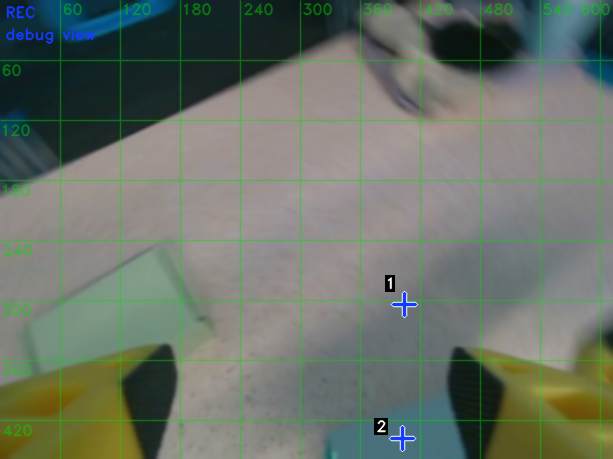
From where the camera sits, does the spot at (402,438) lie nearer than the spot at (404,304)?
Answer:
Yes.
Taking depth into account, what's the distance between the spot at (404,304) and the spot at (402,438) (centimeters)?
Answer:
12.4
